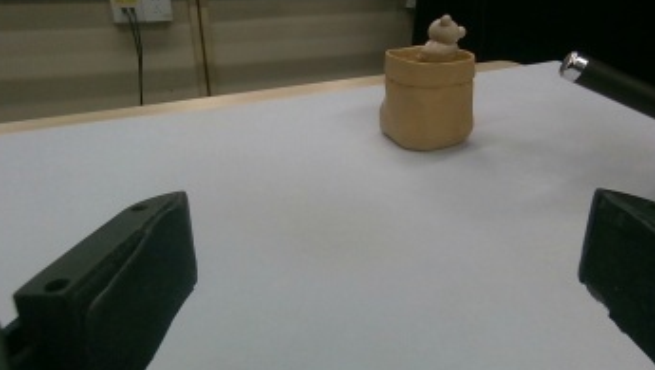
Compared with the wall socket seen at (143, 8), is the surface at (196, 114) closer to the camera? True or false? true
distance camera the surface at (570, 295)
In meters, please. 0.208
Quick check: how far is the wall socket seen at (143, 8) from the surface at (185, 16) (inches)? 5.2
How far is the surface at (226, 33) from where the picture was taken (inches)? 58.0
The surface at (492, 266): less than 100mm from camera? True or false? false
